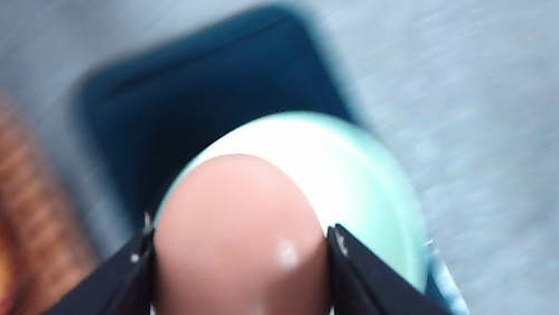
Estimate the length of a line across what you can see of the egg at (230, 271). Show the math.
Actual size ≈ 3.7 cm
Edges: (157, 271), (327, 271)
Apparent size = 327 − 157 = 170 px
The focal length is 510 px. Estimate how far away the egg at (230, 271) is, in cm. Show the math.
Distance from the camera = focal length × actual size / apparent size = 510 × 3.7 / 170 = 11.1 cm
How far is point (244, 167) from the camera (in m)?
0.113
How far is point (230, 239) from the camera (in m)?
0.104
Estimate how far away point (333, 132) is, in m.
0.273
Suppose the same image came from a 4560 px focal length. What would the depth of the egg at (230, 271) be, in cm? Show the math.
Distance from the camera = focal length × actual size / apparent size = 4560 × 3.7 / 170 = 99.2 cm
